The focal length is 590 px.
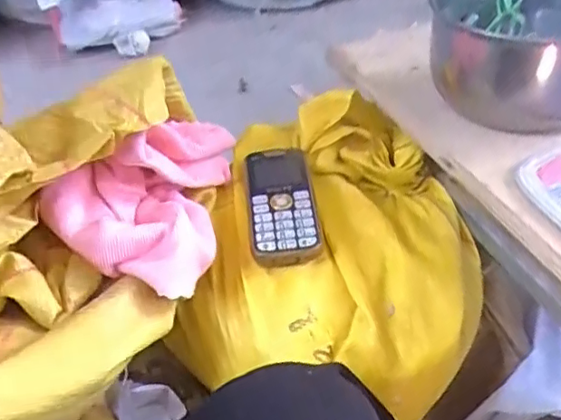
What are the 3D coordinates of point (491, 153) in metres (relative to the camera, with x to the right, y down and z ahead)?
(0.173, -0.046, 0.483)

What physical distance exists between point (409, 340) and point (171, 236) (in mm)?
201

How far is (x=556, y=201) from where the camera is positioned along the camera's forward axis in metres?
0.418

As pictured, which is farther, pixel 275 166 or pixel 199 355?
pixel 275 166

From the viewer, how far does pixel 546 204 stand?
1.372ft

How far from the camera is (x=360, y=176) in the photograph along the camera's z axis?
594mm

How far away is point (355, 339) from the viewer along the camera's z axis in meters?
0.451

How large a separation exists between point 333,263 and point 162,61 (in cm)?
24.5

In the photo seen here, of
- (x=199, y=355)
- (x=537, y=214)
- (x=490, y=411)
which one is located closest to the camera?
(x=537, y=214)

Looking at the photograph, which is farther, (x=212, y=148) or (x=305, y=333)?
(x=212, y=148)

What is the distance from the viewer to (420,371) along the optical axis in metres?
0.457

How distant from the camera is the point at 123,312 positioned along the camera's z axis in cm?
42.9

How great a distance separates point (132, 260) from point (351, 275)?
0.177 metres

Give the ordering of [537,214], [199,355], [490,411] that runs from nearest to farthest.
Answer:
[537,214], [199,355], [490,411]

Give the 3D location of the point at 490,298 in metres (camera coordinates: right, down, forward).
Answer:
(0.198, 0.083, 0.557)

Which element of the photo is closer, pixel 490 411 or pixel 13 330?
pixel 13 330

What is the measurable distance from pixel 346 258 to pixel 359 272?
0.055 ft

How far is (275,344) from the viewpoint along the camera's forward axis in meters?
0.457

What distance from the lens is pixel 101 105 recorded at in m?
0.505

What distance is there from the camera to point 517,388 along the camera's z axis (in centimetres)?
52.0

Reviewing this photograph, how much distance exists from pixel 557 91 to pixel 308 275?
25.3 centimetres

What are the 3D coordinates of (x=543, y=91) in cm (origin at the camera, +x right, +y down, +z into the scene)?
(21.6, -9.7, 48.6)

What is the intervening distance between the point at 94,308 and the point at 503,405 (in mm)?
359
